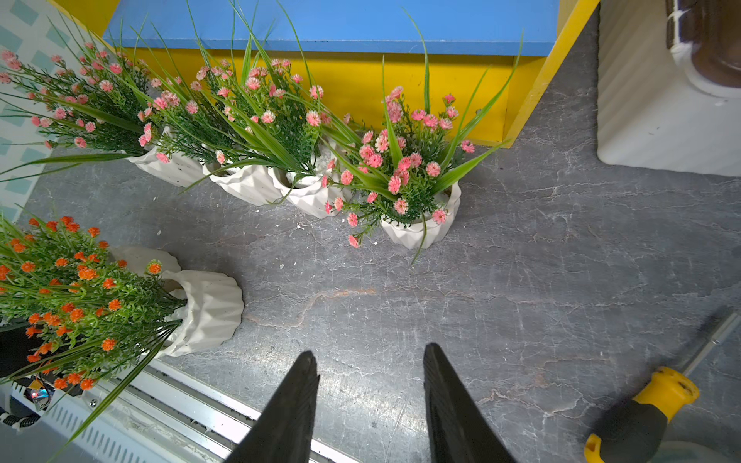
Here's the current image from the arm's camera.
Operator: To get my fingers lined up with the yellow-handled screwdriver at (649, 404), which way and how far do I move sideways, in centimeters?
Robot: 24.7 cm to the right
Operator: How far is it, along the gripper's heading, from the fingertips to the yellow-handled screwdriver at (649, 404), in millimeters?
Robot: roughly 76 mm
